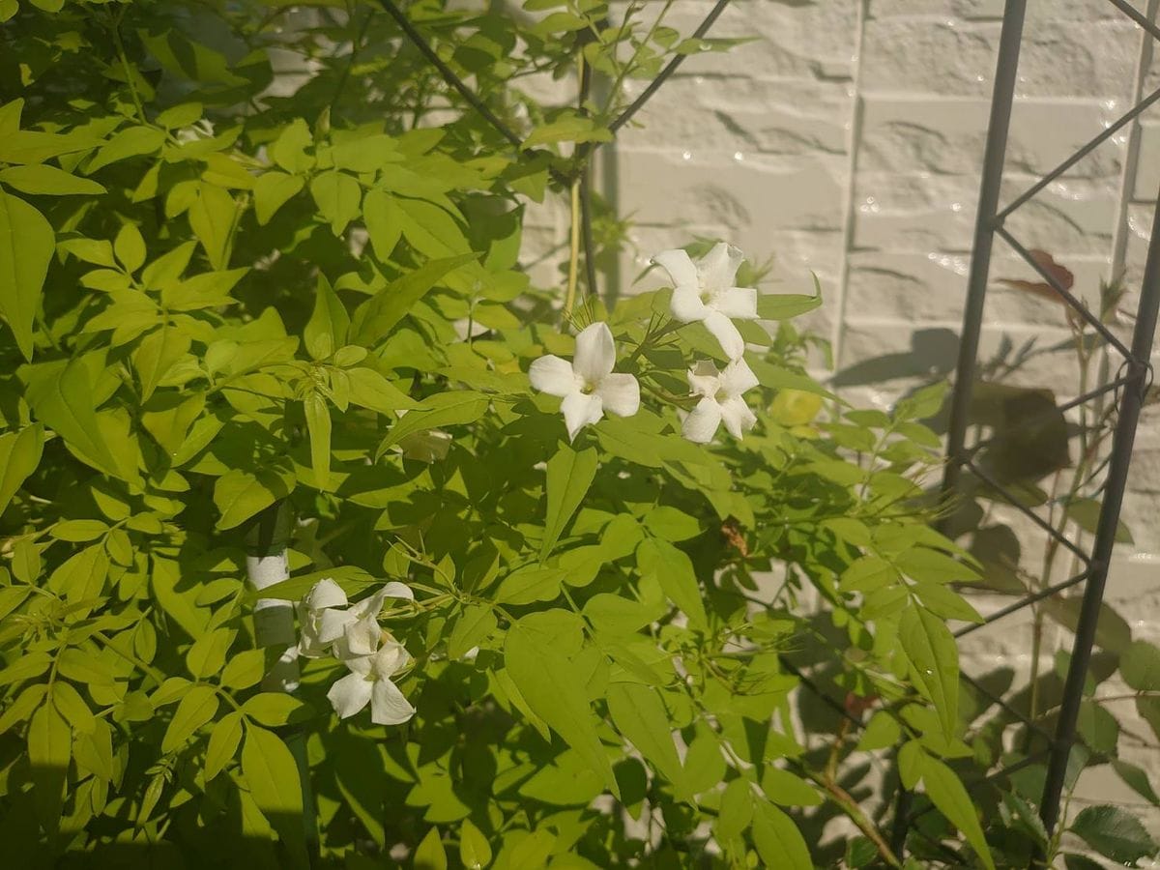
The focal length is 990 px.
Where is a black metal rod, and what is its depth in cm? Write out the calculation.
Pixel: (1028, 511)
Edge pixels: (965, 462), (1090, 563)
Span in pixels = sqrt((1090 - 965)^2 + (563 - 462)^2) = 161 px
Physical span: about 5.3 cm
Depth = focal length * physical span / span in pixels = 990 * 5.3 / 161 = 32.6 cm
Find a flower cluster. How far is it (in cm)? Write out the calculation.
Pixel: (704, 378)
Edge pixels: (561, 408), (755, 306)
Span in pixels = sqrt((755 - 561)^2 + (408 - 306)^2) = 219 px
Physical span: about 4.9 cm
Depth = focal length * physical span / span in pixels = 990 * 4.9 / 219 = 22.2 cm
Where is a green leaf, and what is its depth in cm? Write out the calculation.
Pixel: (557, 684)
Edge pixels: (524, 617), (617, 796)
Span in pixels = sqrt((617 - 524)^2 + (796 - 617)^2) = 202 px
Physical span: about 4.1 cm
Depth = focal length * physical span / span in pixels = 990 * 4.1 / 202 = 20.1 cm
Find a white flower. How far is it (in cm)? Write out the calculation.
Pixel: (587, 381)
Edge pixels: (539, 358), (639, 407)
Span in pixels = sqrt((639 - 539)^2 + (407 - 358)^2) = 111 px
Physical span: about 2.4 cm
Depth = focal length * physical span / span in pixels = 990 * 2.4 / 111 = 21.4 cm
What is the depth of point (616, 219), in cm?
39.2
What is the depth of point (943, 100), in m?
0.365
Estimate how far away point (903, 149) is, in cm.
37.3
